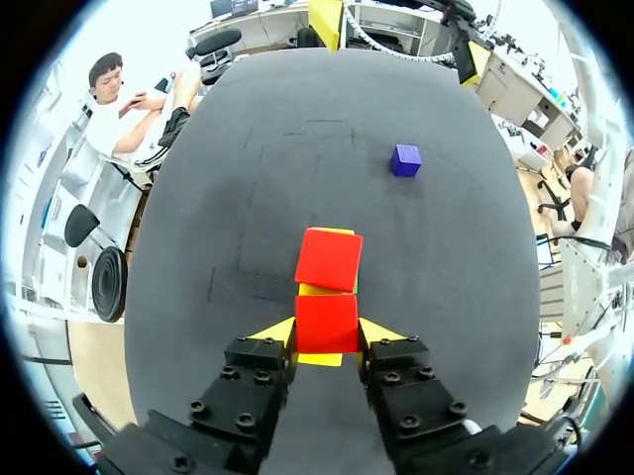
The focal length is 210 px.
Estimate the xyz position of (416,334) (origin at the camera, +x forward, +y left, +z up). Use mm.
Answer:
(201, -101, -104)

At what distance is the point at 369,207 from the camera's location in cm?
24.7

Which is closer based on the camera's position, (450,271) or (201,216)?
(450,271)

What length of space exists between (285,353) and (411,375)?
2.06 inches

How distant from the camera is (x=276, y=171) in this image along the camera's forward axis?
0.266m

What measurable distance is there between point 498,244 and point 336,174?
258mm

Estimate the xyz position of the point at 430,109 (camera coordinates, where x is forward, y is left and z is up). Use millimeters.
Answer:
(306, -201, 257)

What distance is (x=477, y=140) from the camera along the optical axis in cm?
28.6

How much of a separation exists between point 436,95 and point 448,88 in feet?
0.257

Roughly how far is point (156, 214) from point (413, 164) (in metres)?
0.393

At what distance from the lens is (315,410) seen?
0.588 feet

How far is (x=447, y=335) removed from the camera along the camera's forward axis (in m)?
0.199

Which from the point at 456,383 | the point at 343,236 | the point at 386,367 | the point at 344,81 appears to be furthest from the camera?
the point at 344,81

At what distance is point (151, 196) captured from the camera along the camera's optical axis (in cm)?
26.6

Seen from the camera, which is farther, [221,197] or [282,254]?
[221,197]

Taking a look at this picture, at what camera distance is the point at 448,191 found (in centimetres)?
25.2

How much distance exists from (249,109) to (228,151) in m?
0.110

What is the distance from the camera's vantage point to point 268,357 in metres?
0.068

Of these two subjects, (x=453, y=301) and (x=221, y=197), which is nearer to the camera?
(x=453, y=301)

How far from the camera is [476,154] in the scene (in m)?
0.274

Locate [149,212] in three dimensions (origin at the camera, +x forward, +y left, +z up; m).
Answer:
(0.257, 0.302, 0.051)

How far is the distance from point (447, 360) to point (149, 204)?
0.505m

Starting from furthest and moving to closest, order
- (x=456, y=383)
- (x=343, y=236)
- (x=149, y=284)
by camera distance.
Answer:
(x=149, y=284) > (x=456, y=383) > (x=343, y=236)
